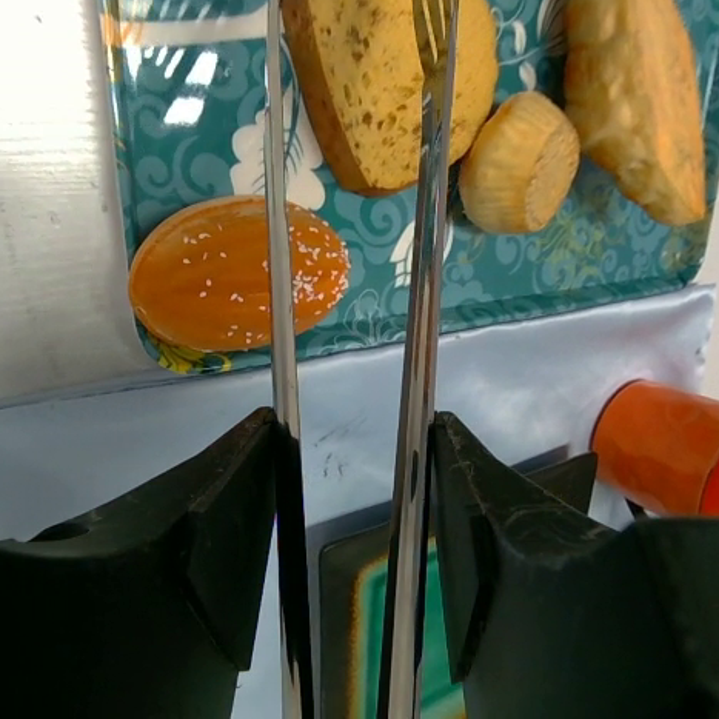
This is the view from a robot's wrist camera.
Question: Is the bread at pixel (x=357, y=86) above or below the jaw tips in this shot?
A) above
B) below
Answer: A

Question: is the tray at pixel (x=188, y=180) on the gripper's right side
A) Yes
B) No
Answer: B

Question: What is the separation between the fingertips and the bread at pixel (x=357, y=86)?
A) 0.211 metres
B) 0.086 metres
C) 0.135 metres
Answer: C

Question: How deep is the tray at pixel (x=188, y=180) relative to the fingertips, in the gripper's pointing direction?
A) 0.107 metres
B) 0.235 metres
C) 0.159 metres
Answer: A

